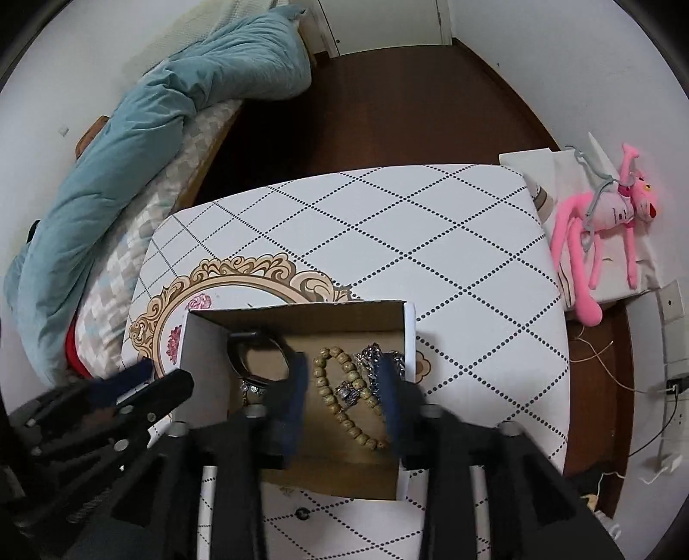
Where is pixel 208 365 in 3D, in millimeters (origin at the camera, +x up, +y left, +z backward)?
(-64, 119, -208)

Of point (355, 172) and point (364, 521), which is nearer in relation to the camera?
point (364, 521)

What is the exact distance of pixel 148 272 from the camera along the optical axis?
340 millimetres

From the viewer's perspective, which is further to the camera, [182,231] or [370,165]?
[370,165]

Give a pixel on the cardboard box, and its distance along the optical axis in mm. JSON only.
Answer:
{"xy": [411, 328], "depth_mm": 145}

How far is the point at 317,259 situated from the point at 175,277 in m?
0.213

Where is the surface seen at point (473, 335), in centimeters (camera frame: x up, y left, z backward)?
(-3.5, -10.7, -19.7)

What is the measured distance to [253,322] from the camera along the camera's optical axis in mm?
205

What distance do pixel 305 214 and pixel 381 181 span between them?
9.3 cm

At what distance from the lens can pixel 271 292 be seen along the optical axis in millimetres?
262

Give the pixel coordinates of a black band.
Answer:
[258,358]

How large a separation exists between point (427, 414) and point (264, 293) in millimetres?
218

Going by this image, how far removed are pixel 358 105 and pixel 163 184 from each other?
39.87 inches

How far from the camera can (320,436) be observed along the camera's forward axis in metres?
0.200

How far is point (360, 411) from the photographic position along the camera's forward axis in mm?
199

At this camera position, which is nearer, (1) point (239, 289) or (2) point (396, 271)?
(2) point (396, 271)

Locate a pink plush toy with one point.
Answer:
(603, 228)

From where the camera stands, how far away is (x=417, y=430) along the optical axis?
3.00 inches

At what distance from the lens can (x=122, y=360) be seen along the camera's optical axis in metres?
0.298

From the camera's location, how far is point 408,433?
0.075 metres

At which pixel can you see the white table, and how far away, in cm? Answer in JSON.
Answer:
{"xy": [452, 241], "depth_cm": 23.0}

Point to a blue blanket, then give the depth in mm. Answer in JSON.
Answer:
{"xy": [150, 129], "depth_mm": 343}

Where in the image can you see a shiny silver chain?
[374,360]
